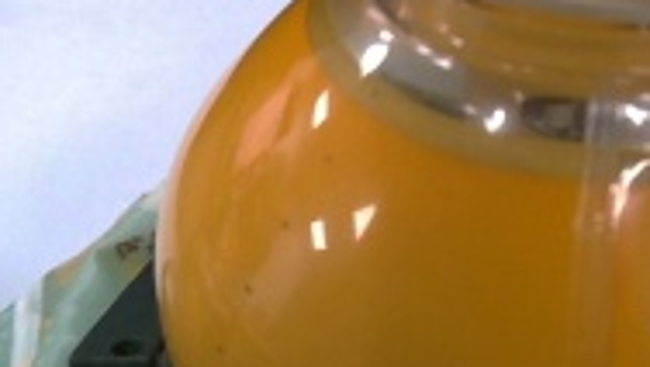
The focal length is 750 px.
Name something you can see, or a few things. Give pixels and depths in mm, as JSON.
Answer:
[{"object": "orange juice bottle", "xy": [516, 327], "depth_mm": 54}]

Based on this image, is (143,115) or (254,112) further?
(143,115)

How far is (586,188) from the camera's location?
0.175 feet

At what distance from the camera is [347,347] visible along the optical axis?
0.189 feet

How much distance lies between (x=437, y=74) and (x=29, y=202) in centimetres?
25.3

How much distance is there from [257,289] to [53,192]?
0.243 meters

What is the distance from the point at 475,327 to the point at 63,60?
324 millimetres

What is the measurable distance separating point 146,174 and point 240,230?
0.785 feet

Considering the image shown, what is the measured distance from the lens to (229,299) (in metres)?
0.064

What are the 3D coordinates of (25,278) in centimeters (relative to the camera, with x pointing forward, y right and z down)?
(25.6, -9.7, 3.2)

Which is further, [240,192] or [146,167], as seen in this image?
[146,167]

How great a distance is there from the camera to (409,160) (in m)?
0.056

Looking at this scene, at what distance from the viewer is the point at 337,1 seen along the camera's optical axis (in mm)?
64

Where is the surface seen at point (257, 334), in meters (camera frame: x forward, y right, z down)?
(0.062, -0.005, 0.012)

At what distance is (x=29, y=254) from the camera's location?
26.4 cm

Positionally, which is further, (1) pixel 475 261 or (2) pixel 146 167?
(2) pixel 146 167

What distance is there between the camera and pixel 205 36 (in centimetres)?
36.6

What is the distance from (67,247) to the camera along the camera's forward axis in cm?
26.7
